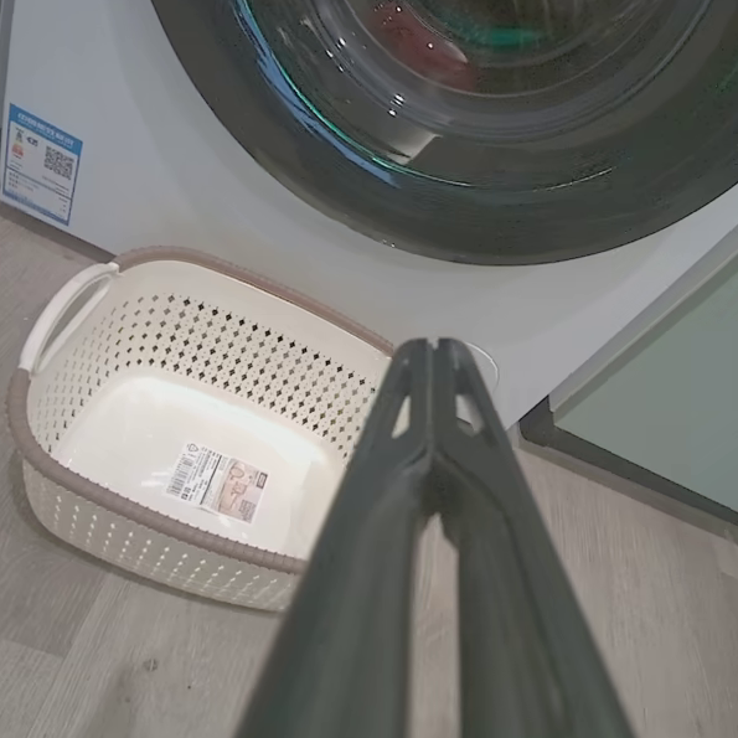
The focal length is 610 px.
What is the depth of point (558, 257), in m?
0.52
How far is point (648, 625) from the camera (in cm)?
71.4
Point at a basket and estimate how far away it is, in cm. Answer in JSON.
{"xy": [196, 380], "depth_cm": 59.7}
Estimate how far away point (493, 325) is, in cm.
63.0
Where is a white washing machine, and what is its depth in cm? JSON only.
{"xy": [460, 82], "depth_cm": 48.9}
